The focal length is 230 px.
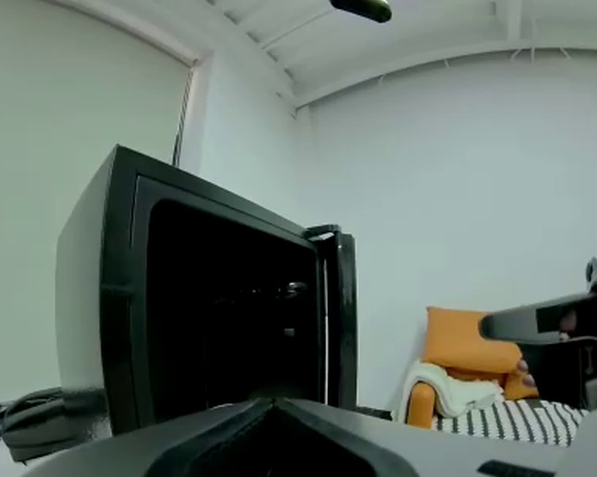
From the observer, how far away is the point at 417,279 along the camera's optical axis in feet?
4.806

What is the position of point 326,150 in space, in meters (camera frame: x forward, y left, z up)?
(2.025, -0.248, 0.765)

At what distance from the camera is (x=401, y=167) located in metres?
1.688

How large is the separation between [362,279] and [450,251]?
62.7 centimetres

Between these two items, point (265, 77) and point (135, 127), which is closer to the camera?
point (135, 127)

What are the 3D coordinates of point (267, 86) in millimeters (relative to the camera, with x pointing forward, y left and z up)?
(1895, 240, 1326)

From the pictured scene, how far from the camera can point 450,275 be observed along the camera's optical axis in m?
1.366

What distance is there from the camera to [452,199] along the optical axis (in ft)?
4.820

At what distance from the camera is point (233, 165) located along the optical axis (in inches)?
54.01

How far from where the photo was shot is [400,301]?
1480 millimetres

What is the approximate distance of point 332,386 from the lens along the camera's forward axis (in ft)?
1.182

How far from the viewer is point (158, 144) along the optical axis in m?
1.154

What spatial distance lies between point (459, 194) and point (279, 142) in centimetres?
137.7

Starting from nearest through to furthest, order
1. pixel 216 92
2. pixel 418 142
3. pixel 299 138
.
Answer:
pixel 216 92 → pixel 418 142 → pixel 299 138

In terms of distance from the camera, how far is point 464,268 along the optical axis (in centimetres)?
133.5

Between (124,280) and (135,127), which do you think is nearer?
(124,280)

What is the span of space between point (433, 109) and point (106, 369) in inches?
87.98

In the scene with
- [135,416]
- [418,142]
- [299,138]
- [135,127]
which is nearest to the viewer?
[135,416]

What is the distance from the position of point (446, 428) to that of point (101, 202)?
1239 millimetres

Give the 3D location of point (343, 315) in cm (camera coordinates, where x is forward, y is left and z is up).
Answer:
(38.7, -8.1, -13.2)

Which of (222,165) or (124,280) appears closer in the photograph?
(124,280)

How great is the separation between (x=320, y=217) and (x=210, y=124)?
3.472 feet

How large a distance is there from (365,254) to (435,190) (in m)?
0.668
